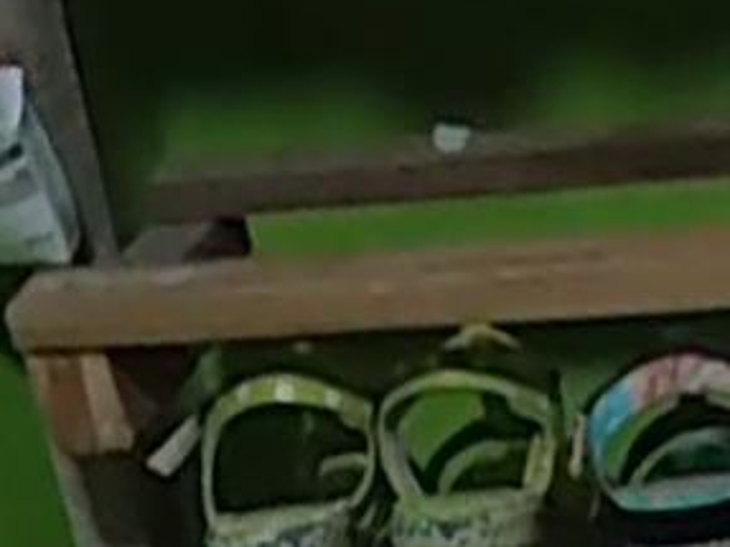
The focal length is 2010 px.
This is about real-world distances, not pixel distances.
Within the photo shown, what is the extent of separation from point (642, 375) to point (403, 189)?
207mm

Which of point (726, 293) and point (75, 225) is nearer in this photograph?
point (726, 293)

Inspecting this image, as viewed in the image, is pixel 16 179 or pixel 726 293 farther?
pixel 16 179

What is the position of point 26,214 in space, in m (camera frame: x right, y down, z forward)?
(-0.146, -0.025, 0.898)

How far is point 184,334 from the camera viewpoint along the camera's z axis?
2.807ft

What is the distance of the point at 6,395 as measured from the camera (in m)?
0.994

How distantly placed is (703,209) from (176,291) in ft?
0.815

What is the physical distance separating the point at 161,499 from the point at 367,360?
0.497 ft

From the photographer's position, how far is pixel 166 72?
53.77 inches

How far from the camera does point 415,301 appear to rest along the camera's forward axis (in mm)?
835

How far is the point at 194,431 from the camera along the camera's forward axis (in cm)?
92.3

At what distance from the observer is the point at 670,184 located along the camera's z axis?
3.062 ft

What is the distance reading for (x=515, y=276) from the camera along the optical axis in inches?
32.28

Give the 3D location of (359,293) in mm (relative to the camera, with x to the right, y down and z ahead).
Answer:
(-2, 8, 840)

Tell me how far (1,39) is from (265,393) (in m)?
0.198

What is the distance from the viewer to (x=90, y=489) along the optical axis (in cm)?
96.3

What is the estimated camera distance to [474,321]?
2.760 feet

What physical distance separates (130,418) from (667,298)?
9.96 inches

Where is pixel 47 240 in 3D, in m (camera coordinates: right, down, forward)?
(-0.138, -0.014, 0.903)

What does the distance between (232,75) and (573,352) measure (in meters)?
0.543

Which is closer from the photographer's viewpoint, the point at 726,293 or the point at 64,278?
the point at 726,293
